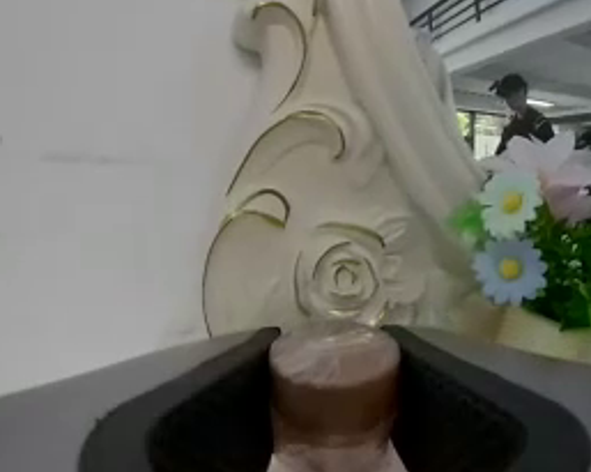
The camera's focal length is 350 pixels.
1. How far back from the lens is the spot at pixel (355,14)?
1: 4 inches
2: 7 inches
2
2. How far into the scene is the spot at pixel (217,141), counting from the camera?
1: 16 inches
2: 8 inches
2
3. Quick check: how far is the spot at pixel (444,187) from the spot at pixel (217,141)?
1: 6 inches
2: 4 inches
1
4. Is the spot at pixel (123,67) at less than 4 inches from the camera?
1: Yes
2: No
2
